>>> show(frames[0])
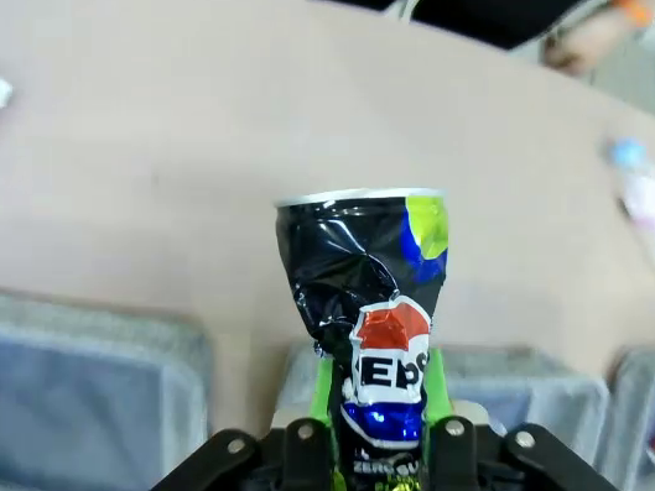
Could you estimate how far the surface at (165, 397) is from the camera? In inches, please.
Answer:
Approximately 13.3 inches.
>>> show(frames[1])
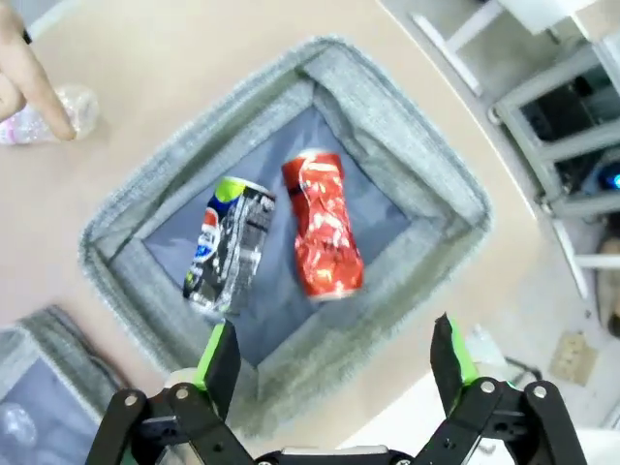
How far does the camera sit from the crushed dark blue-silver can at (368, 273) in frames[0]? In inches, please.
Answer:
Approximately 4.3 inches.
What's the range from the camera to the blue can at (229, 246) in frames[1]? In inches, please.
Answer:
Approximately 10.6 inches.
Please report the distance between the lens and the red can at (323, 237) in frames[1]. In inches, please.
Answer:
Approximately 11.4 inches.
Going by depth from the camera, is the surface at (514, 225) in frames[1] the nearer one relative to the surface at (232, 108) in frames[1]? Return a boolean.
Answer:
False
